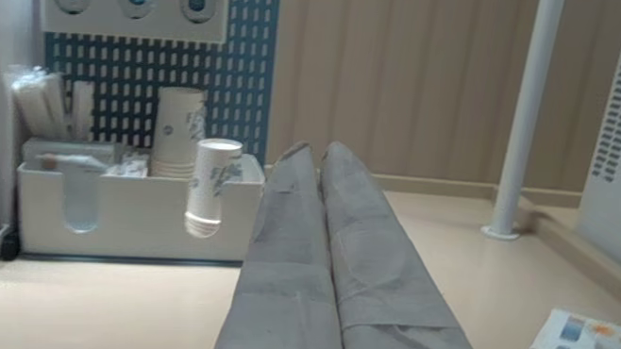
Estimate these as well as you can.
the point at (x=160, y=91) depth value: 76.5 centimetres.
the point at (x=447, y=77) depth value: 112.7 centimetres.
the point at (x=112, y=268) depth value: 68.8 centimetres.
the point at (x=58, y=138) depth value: 71.6 centimetres.
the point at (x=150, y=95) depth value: 80.4 centimetres.
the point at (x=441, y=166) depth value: 117.1 centimetres.
